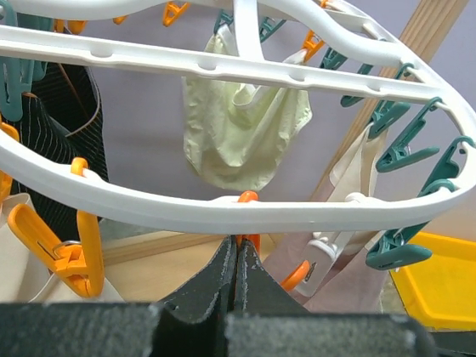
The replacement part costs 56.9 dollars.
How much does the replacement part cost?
The replacement part costs 56.9 dollars.

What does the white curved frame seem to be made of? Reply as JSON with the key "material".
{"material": "plastic"}

from the fingertips, is the spot at (x=246, y=127) under 960mm away
(yes/no)
Yes

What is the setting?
It looks like an indoor space with a plain pale wall behind.

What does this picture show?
A white hanging drying rack with orange and teal clips holding several pieces of fabric, seen close up with dark gripper fingers at the bottom.

